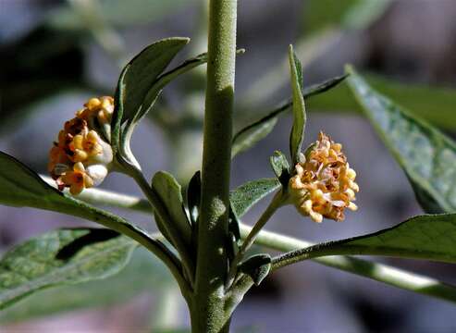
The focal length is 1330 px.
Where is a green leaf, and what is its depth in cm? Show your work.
Position in the image: (296, 107)
Edges: (291, 45), (297, 162)
Apparent size = √((297 − 291)² + (162 − 45)²) = 117 px
Physical size ≈ 2.0 cm
Depth = focal length × physical size / apparent size = 1330 × 2.0 / 117 = 22.7 cm
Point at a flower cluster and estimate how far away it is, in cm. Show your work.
Position in the image: (83, 147)
Edges: (69, 191), (104, 96)
Apparent size = √((104 − 69)² + (191 − 96)²) = 101 px
Physical size ≈ 1.8 cm
Depth = focal length × physical size / apparent size = 1330 × 1.8 / 101 = 23.7 cm
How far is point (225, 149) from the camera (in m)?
0.227
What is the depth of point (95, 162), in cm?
24.0
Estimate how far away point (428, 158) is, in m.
0.321
